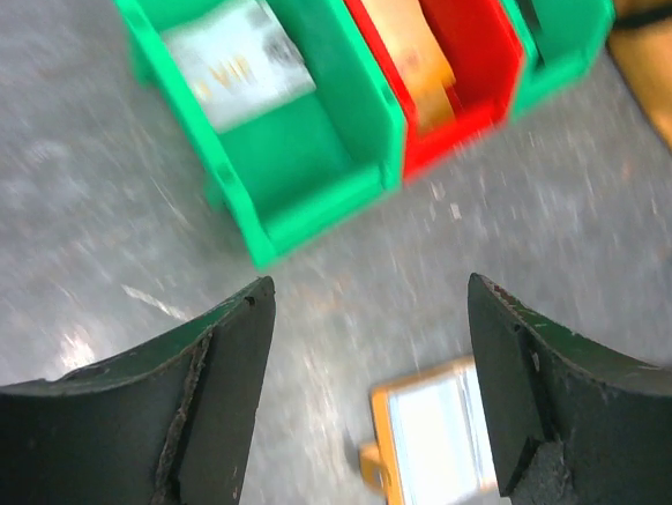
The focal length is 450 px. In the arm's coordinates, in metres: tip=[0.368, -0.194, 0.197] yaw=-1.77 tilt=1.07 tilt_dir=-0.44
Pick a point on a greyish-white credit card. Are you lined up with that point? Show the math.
Greyish-white credit card: pixel (237, 60)
Spot straight below the gripper: (265, 294)
Gap right in the picture ~ -0.029 m
Gap up in the picture ~ 0.155 m
Picture right, in the arm's axes = (cos(yaw), sin(yaw)) = (cos(-1.77), sin(-1.77)) = (-0.198, -0.980)
Picture up, in the arm's axes = (-sin(yaw), cos(yaw)) = (0.980, -0.198)
Move = gap right * picture right + gap up * picture up = -0.029 * (-0.198, -0.980) + 0.155 * (0.980, -0.198) = (0.158, -0.002) m
New position = tip + move = (0.368, -0.194) + (0.158, -0.002) = (0.526, -0.196) m
Distance to move = sqrt(0.158**2 + (-0.002)**2) = 0.158 m
Lined up (within 0.02 m)? 0.158 >= 0.02, so no
